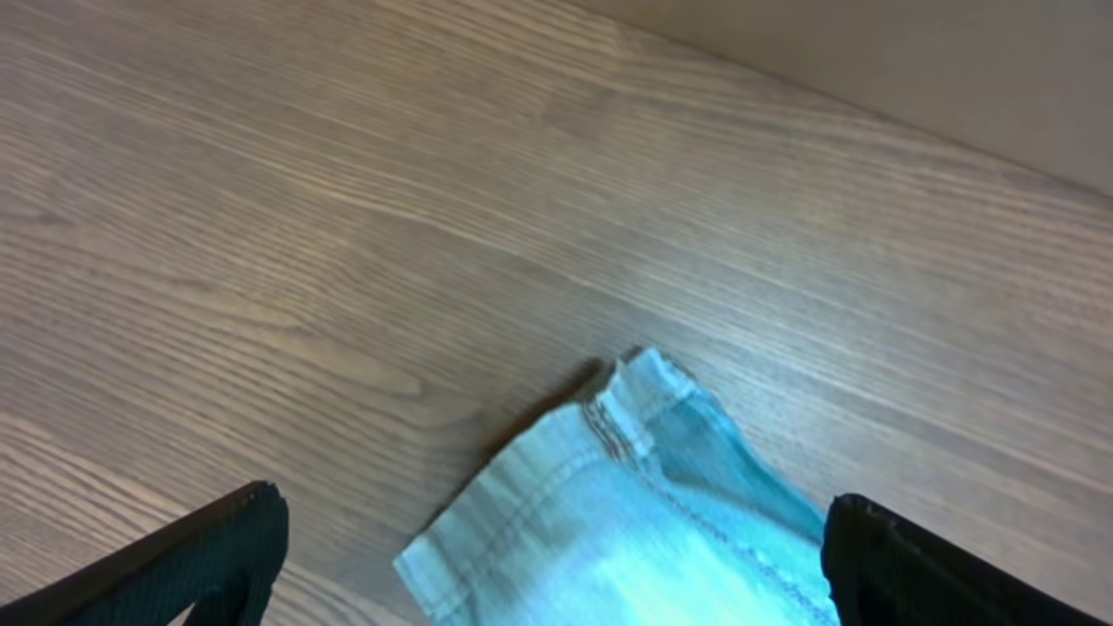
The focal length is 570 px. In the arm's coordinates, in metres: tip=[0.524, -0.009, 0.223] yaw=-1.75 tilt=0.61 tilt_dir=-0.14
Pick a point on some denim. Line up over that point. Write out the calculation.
Denim: at (628, 522)
Going straight down, the gripper lands at: (566, 436)
Gap right in the image ≈ 0.035 m
Gap up in the image ≈ -0.046 m
Image right, in the arm's axes = (cos(yaw), sin(yaw)) = (cos(-1.75), sin(-1.75)) = (-0.178, -0.984)
Image up, in the arm's axes = (-sin(yaw), cos(yaw)) = (0.984, -0.178)
Move = gap right * image right + gap up * image up = 0.035 * (-0.178, -0.984) + (-0.046) * (0.984, -0.178) = (-0.051, -0.026) m
Goal = tip + move = (0.524, -0.009) + (-0.051, -0.026) = (0.473, -0.035) m
Distance to move = sqrt((-0.051)^2 + (-0.026)^2) = 0.057 m
Lined up already (within 0.02 m)? 0.057 >= 0.02, so no
